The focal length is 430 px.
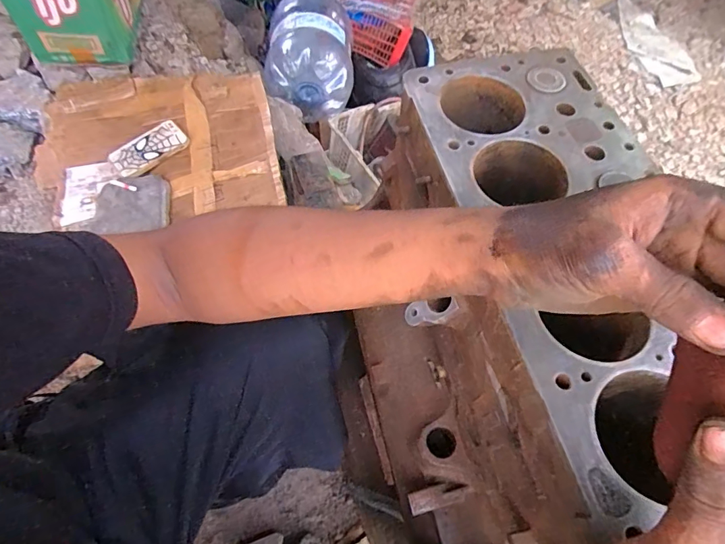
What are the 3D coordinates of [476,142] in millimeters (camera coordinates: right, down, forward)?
(101, -115, 381)

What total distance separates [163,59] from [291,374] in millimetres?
1049

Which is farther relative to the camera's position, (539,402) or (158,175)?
(158,175)

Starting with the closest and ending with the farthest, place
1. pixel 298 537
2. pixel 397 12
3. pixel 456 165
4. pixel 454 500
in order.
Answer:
1. pixel 456 165
2. pixel 454 500
3. pixel 298 537
4. pixel 397 12

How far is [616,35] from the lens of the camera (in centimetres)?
224.3

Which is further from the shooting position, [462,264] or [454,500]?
[454,500]

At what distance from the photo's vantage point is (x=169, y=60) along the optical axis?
3.575 ft

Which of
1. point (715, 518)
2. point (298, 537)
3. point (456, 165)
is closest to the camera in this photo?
point (715, 518)

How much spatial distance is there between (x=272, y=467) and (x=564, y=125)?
16.92 inches

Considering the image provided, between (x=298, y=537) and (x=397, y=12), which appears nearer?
(x=298, y=537)

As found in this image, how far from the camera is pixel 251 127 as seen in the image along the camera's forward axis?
36.26 inches

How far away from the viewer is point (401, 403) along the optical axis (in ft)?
1.803

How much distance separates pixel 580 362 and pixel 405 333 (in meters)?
0.294

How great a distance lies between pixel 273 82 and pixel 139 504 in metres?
1.031

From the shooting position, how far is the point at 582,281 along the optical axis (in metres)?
0.188

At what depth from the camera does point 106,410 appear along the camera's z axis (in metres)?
0.362

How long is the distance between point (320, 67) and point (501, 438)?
1.029 metres

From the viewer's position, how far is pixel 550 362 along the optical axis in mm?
288

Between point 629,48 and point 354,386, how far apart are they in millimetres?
2383

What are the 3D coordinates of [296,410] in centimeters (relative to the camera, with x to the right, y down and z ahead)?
(-6.0, 12.6, 39.2)

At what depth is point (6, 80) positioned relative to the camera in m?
0.947

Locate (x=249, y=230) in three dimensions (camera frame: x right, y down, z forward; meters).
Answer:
(-0.079, -0.029, 0.300)

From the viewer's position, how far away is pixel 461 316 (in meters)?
0.378
